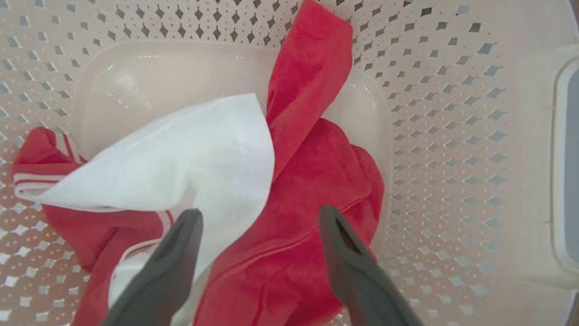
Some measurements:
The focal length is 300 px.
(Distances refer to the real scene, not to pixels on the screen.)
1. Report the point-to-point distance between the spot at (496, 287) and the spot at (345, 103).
15.1 centimetres
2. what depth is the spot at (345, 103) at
24.2 centimetres
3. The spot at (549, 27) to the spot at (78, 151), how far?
26.6 centimetres
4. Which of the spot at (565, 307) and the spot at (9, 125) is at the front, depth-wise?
the spot at (565, 307)
